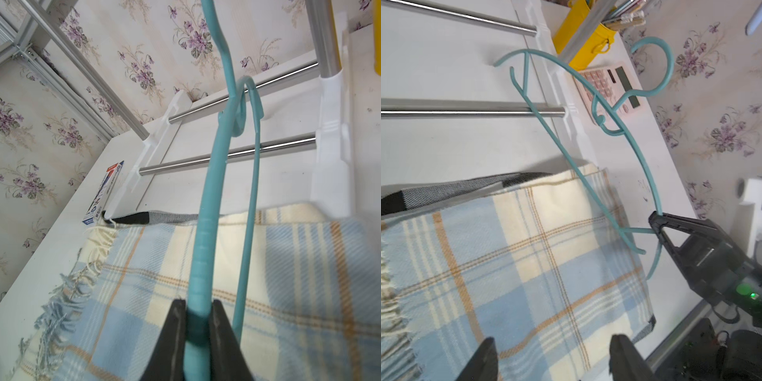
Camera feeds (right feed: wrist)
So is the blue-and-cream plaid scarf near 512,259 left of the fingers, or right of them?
left
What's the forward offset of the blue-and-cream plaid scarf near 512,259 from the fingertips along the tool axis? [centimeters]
20.7 centimeters
